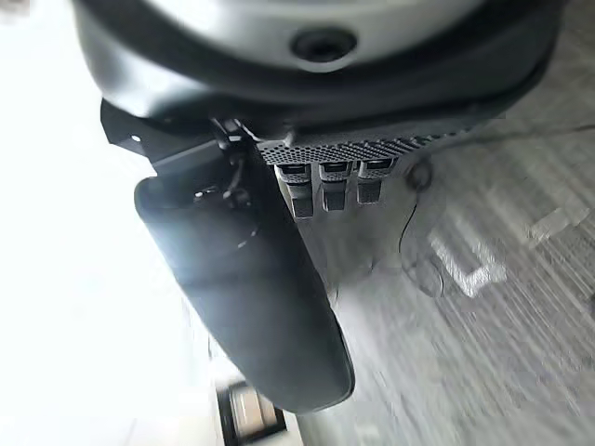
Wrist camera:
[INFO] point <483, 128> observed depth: 71.6 cm
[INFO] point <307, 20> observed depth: 4.1 cm
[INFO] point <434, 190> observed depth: 88.0 cm
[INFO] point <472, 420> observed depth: 84.1 cm
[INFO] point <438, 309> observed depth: 92.1 cm
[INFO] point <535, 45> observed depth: 4.5 cm
